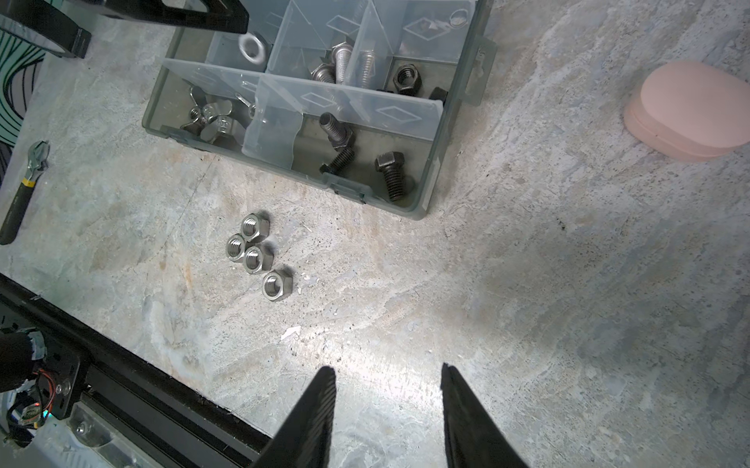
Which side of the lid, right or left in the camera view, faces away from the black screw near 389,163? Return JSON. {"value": "right"}
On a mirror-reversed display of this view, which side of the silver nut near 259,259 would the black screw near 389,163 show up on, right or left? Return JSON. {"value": "left"}
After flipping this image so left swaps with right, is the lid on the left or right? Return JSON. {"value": "left"}
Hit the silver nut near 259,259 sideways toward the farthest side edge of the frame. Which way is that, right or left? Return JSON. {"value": "right"}
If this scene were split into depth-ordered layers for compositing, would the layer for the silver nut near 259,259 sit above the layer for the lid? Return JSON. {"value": "no"}
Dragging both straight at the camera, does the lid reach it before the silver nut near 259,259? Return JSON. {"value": "yes"}
